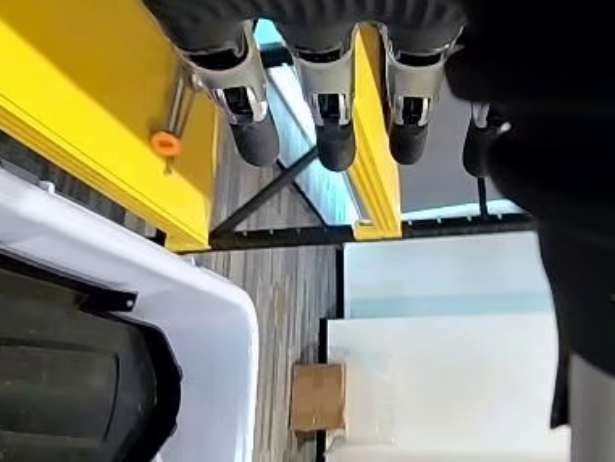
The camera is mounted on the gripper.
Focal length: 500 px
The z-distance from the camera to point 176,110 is 33 in.
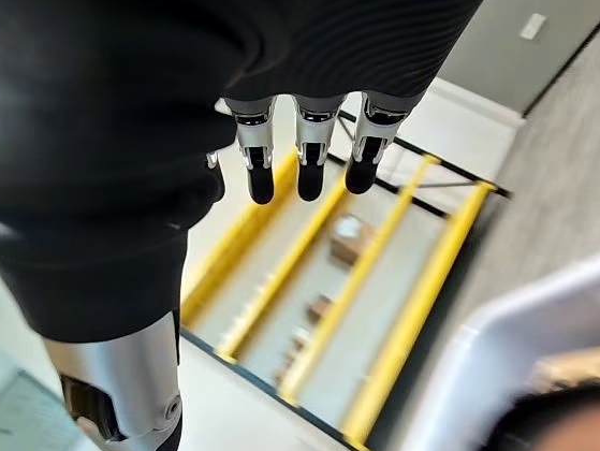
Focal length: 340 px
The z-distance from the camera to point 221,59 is 2 in.
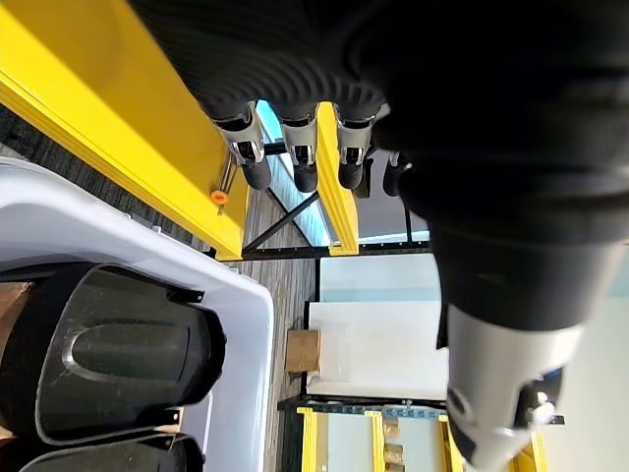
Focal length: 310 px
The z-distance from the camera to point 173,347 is 14 in.
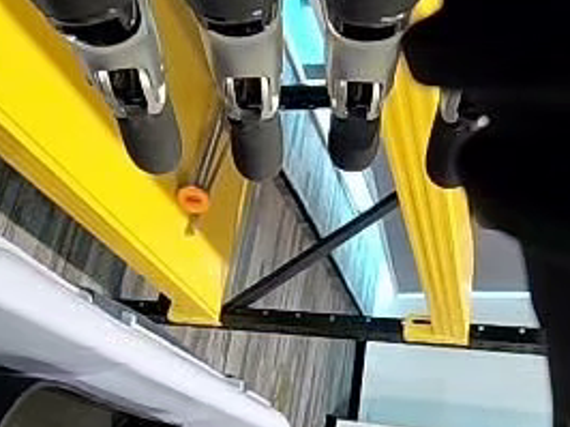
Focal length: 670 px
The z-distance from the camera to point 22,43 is 23 in.
